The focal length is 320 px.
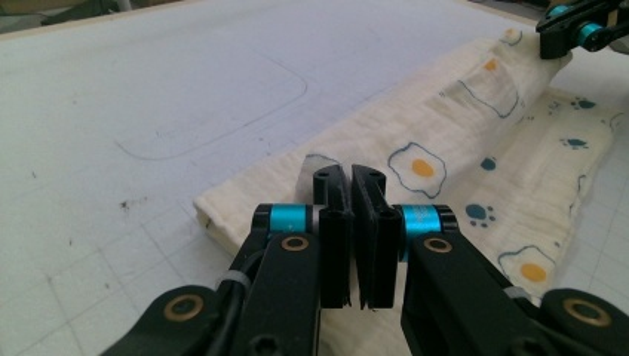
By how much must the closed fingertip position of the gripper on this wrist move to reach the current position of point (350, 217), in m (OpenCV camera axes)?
(-0.001, 0.002, -0.035)

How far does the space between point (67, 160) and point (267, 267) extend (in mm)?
181

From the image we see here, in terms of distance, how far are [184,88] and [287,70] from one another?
8.5 cm

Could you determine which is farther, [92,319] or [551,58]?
[551,58]

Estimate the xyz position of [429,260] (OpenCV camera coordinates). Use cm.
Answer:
(2.4, 1.7, 6.6)

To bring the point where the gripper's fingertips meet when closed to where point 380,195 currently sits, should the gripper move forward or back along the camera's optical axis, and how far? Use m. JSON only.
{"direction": "back", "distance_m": 0.026}

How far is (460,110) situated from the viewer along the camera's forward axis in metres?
0.197

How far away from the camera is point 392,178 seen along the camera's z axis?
0.162 metres

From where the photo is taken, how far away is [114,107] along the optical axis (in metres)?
0.221

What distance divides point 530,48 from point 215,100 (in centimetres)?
23.6

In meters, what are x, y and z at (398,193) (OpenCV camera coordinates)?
(0.040, 0.007, 0.156)

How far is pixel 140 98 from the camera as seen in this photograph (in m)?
0.231

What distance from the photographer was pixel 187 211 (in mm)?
164

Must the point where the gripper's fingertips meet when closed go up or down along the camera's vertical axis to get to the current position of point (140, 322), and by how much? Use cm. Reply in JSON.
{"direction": "down", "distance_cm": 1.6}

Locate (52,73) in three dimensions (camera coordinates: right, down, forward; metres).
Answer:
(-0.203, -0.081, 0.247)

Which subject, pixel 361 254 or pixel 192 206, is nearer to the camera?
pixel 361 254

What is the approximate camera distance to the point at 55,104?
21.9 cm

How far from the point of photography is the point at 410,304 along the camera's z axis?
0.075 m

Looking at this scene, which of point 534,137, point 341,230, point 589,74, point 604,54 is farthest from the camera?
point 604,54

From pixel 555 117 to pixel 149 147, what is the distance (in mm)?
301

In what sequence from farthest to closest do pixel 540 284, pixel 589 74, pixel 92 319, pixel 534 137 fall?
pixel 589 74 > pixel 534 137 > pixel 540 284 > pixel 92 319

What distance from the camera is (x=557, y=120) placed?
0.253m

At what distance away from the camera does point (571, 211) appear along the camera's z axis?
18.4 cm

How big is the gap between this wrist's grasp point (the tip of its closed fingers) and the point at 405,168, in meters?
0.067

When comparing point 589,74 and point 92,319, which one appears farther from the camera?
point 589,74

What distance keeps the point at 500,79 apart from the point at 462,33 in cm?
19.8

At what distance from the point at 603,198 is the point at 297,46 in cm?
26.5
